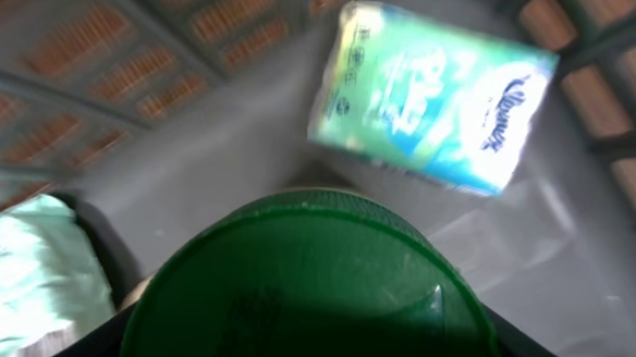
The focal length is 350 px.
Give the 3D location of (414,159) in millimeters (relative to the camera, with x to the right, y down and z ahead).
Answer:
(35, -7, 128)

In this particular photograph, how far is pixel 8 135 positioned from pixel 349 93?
0.103 meters

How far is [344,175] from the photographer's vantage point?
6.02 inches

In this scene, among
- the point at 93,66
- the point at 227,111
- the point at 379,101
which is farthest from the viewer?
the point at 227,111

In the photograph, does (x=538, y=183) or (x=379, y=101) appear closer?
(x=379, y=101)

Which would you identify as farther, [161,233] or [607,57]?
[161,233]

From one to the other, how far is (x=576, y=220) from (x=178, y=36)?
6.59 inches

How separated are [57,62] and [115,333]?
0.066 m

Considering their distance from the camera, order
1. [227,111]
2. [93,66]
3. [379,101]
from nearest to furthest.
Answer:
[93,66], [379,101], [227,111]

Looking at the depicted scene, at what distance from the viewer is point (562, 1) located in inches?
4.37

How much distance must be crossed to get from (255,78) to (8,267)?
122 millimetres

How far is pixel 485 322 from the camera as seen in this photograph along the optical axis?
0.060m

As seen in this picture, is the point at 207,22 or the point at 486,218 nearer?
the point at 207,22

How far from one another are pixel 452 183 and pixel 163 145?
0.388 ft

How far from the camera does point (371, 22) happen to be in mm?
117

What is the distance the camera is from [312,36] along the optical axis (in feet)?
0.459

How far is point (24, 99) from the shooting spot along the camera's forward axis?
0.089 m

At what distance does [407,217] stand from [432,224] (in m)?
0.011

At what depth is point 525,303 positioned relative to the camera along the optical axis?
153 millimetres

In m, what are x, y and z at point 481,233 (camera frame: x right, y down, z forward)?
(0.071, 0.024, 0.153)

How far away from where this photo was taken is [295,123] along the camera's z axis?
15.1cm

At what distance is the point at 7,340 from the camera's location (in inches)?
5.30

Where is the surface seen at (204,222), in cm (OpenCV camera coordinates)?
(-5.0, 1.9, 15.5)
